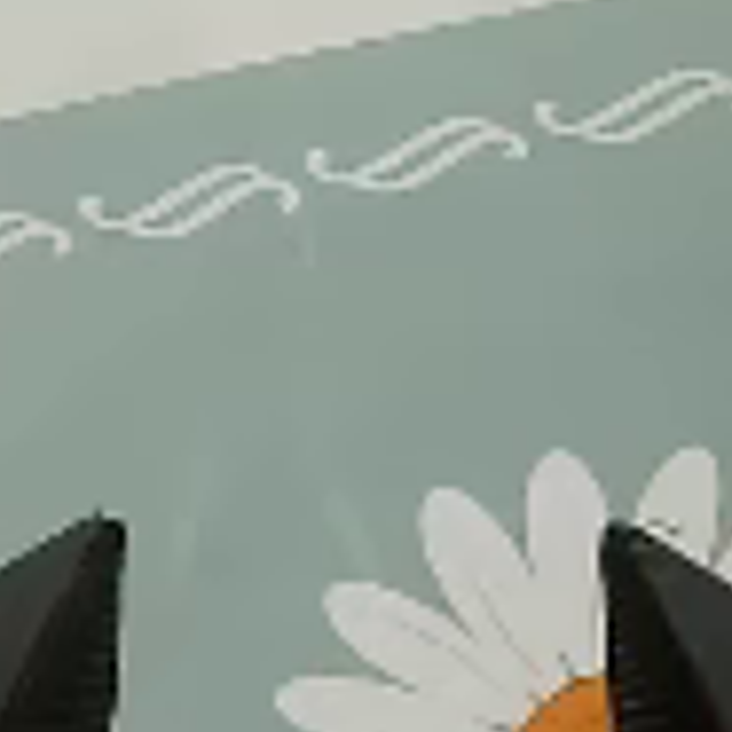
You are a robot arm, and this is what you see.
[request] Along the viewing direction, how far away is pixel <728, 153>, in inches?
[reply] Pixel <728, 153> sits about 11.1 inches away.
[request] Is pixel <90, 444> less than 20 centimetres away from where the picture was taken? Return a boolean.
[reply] false
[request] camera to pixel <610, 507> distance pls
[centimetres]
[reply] That's 30.3 centimetres.
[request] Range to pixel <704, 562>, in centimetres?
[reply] Pixel <704, 562> sits about 30.7 centimetres away.
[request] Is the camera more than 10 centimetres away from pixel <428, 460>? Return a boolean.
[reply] true
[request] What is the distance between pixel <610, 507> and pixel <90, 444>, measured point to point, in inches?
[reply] About 3.3 inches.
